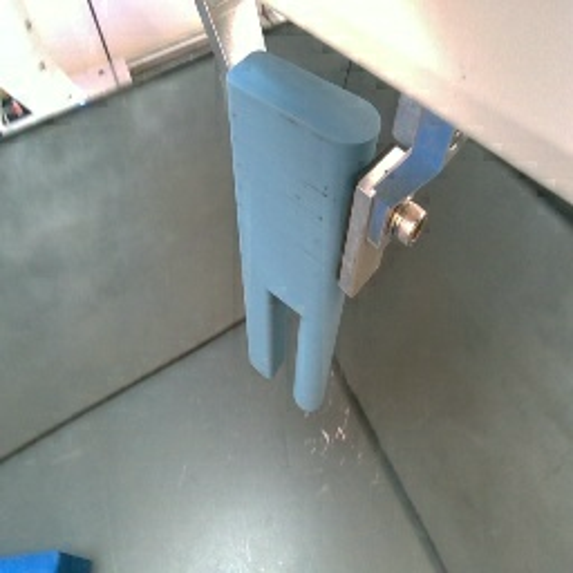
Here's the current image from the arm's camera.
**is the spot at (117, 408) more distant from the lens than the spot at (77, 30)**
No

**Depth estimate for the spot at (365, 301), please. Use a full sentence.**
Relative to the camera, the spot at (365, 301) sits at a depth of 350 millimetres.

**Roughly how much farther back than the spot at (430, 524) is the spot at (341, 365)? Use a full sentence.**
Compared with the spot at (430, 524), the spot at (341, 365) is farther from the lens by 74 millimetres.

